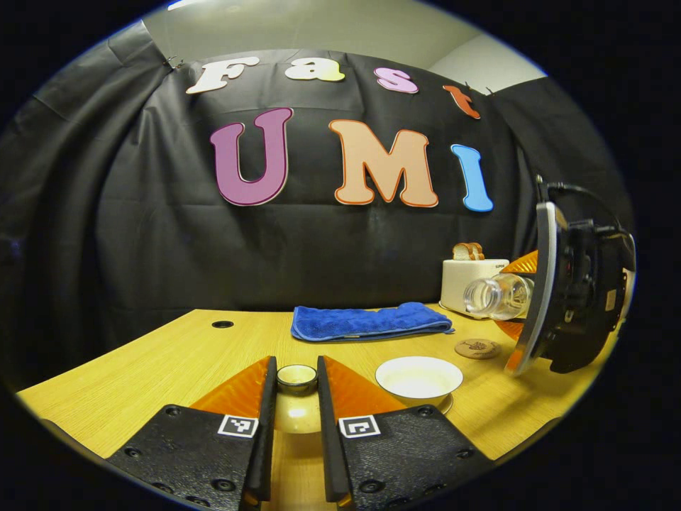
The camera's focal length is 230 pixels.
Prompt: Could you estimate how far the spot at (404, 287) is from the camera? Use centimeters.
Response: about 68.7 cm

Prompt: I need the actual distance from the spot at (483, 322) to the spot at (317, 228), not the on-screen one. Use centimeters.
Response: about 53.2 cm

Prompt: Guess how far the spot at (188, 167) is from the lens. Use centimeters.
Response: about 53.4 cm

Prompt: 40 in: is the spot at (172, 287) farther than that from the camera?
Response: no

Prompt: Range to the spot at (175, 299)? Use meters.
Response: about 0.539 m

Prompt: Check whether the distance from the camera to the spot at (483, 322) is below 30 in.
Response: yes

